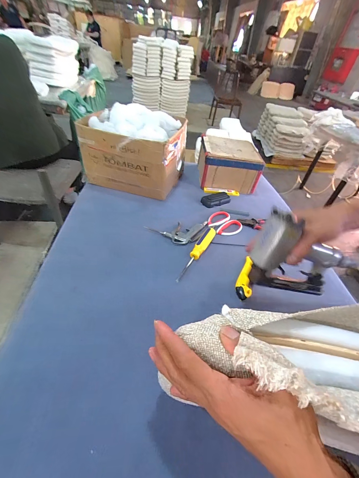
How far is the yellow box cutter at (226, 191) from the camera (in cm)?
81.5
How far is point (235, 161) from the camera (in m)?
0.782
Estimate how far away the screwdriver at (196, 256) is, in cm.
56.4
